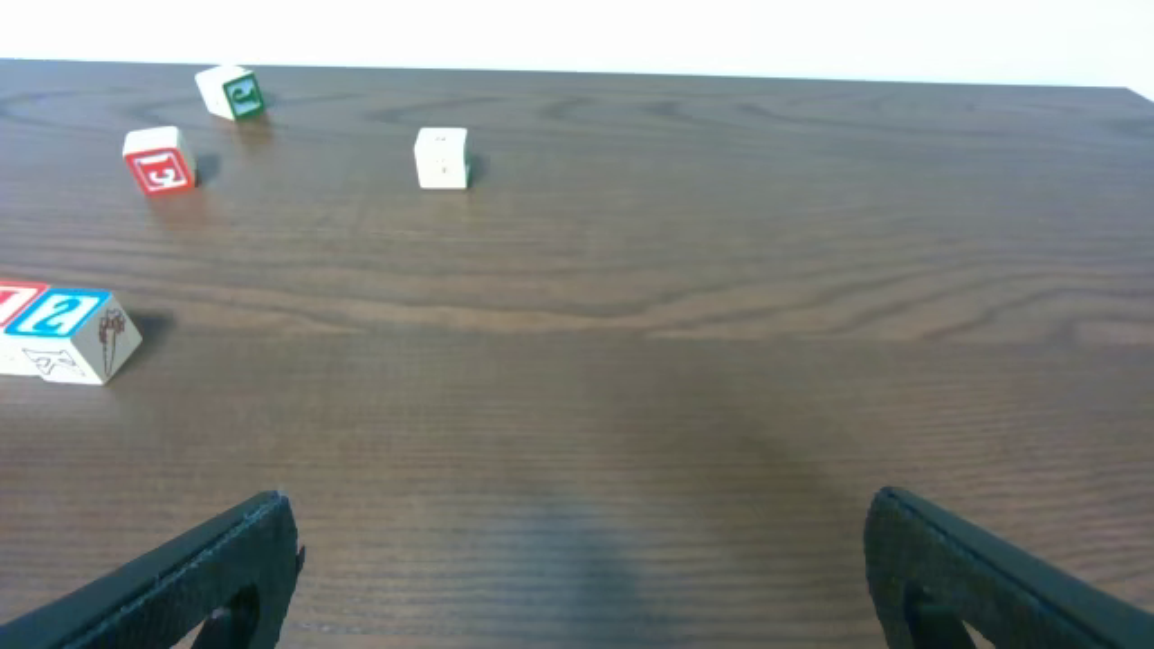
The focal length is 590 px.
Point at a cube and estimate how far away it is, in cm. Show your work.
Location: (229, 91)
Edges: (222, 65), (237, 117)
Size in pixels = √((237 − 222)² + (117 − 65)²) = 54 px
True size ≈ 3.9 cm
Distance from the camera = focal length × true size / size in pixels = 590 × 3.9 / 54 = 42.6 cm
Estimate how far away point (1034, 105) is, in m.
0.522
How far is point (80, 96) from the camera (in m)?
0.478
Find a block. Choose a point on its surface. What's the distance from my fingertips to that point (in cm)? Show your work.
Where the fingertips would meet: at (570, 536), depth ≈ 9.5 cm
Block: at (74, 334), depth ≈ 24.4 cm
Forward = object depth − fingertip depth = 24.4 − 9.5 = 14.9 cm
Right of the fingertips ≈ -20.9 cm
Down from the fingertips ≈ -3.0 cm
Distance = √(forward² + right² + down²) = √(14.9² + (-20.9)² + (-3.0)²) = 25.8 cm
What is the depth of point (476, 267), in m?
0.329
